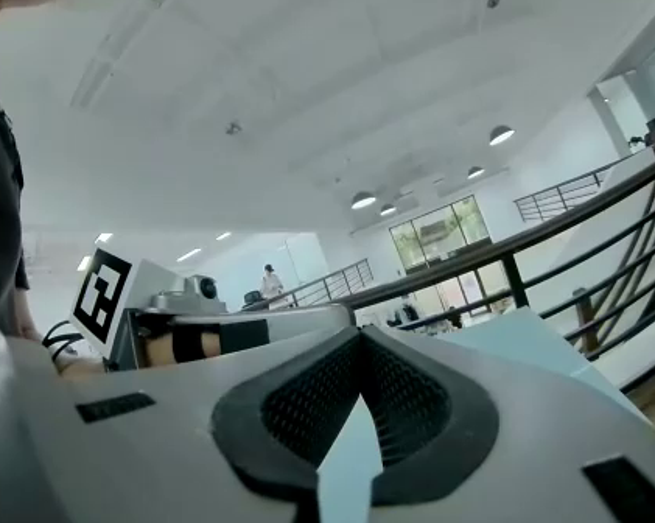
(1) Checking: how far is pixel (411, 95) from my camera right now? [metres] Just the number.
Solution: 3.43
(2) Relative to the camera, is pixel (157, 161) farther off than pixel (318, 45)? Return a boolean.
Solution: true
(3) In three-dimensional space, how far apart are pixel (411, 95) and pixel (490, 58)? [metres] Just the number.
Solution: 1.69
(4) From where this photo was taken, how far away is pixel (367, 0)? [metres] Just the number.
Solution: 1.57
